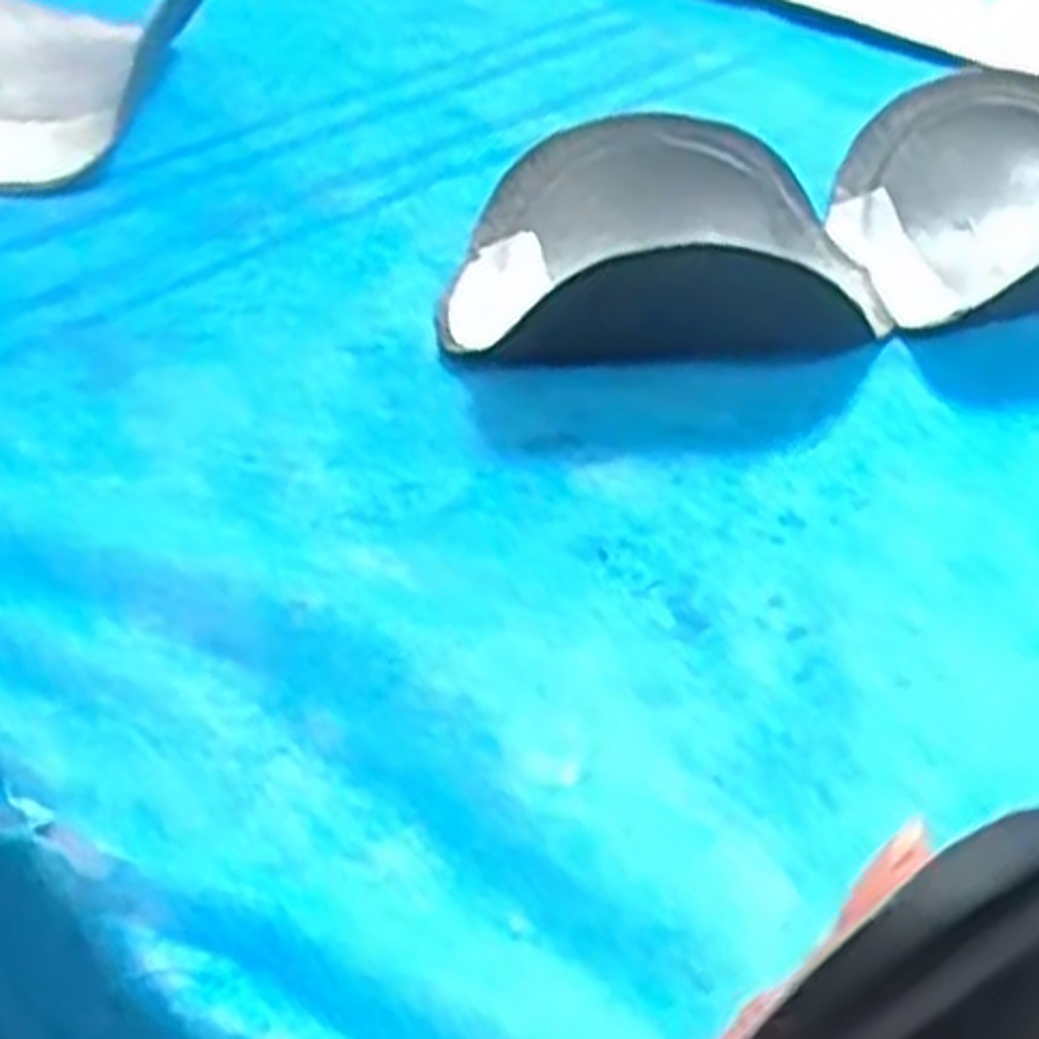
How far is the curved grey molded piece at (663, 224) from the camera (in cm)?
47.1
